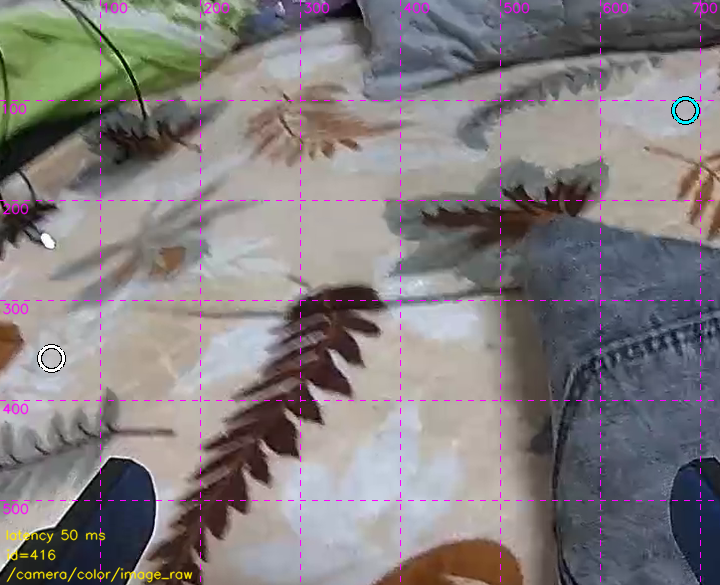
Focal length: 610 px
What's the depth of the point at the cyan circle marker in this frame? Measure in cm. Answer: 42.3 centimeters
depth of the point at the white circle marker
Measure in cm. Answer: 36.1 centimeters
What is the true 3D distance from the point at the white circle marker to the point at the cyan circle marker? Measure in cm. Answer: 50.1 centimeters
